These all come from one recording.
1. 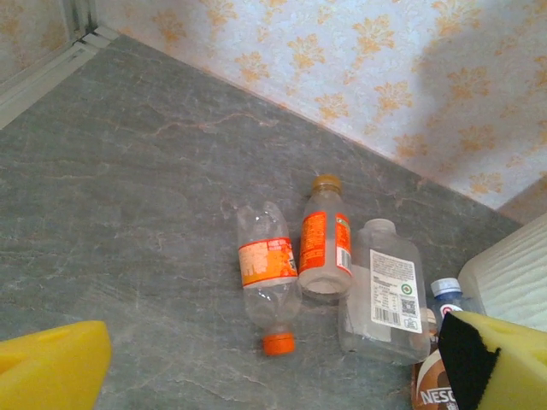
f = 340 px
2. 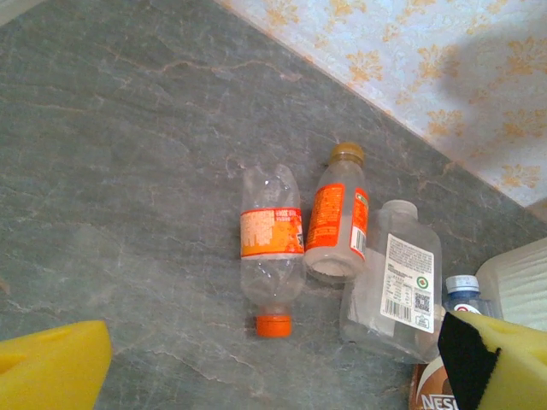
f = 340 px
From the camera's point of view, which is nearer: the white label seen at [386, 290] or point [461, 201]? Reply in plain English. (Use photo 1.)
The white label seen at [386, 290] is in front.
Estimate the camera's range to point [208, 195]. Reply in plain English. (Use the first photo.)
Its depth is about 42.2 cm.
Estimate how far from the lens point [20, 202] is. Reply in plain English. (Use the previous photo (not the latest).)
The camera is 34.8 cm from point [20, 202].
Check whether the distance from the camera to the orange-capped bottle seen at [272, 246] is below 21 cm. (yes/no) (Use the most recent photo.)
no
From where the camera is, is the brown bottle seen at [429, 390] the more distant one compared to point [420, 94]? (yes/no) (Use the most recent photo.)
no
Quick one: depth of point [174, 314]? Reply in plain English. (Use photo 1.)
About 33.6 cm.
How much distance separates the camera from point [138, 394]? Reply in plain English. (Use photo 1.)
It's about 29.2 cm away.
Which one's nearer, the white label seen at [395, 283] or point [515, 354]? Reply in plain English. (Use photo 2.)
That would be point [515, 354].
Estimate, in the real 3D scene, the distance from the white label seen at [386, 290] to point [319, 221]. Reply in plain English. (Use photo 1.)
~10.5 cm
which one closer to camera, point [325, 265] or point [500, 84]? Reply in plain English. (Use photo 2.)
Point [325, 265] is closest.
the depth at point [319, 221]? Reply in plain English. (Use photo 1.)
38.4 cm or so.
